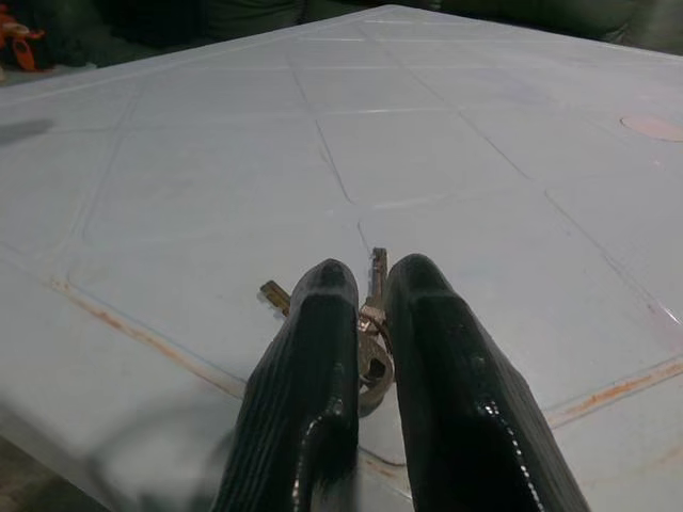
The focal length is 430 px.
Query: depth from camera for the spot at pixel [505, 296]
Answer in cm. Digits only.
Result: 16.8
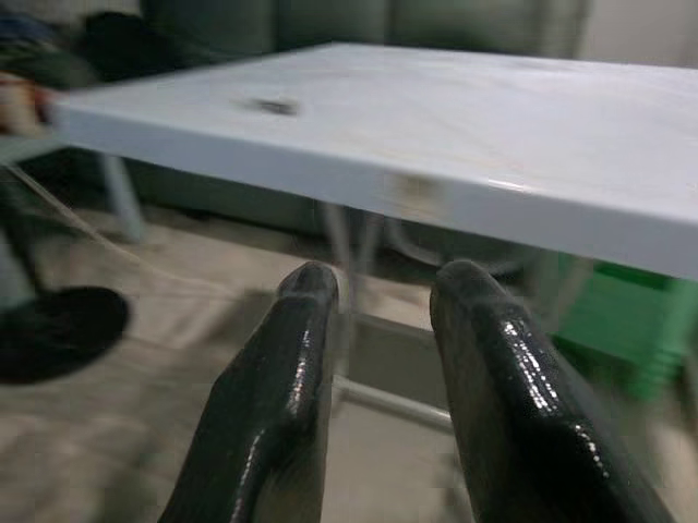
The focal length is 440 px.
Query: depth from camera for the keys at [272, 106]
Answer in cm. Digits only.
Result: 45.4
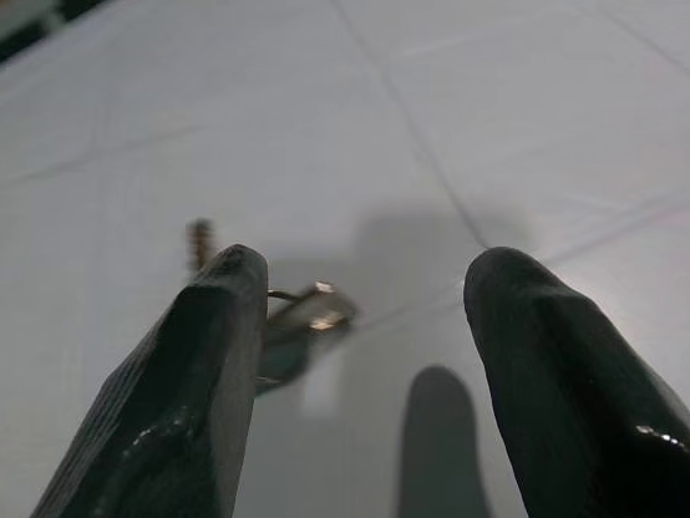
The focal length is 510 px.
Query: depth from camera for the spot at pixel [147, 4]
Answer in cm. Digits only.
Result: 26.2
